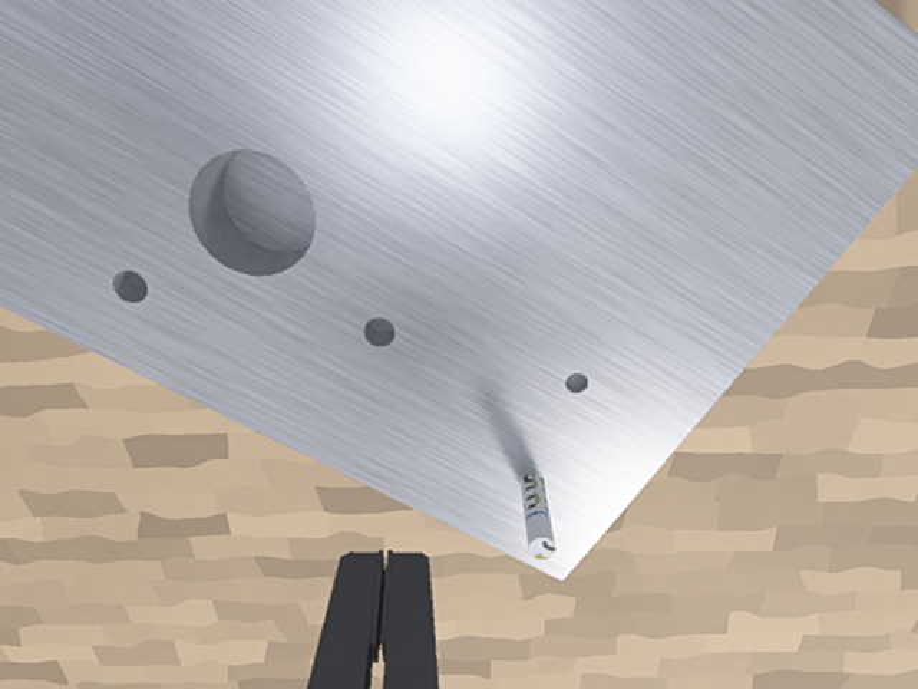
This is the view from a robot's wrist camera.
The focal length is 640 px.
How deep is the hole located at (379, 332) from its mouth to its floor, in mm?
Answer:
9mm.
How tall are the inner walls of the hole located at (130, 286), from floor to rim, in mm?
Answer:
8mm.
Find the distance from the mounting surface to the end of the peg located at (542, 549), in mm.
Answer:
24mm.
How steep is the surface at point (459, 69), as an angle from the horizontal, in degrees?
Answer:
0°.
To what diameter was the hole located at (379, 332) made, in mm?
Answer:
7mm.
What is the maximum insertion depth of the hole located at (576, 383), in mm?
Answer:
3mm.
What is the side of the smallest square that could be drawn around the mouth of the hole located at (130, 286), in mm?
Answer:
8mm.
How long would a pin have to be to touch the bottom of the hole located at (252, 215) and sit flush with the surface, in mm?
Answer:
21mm.
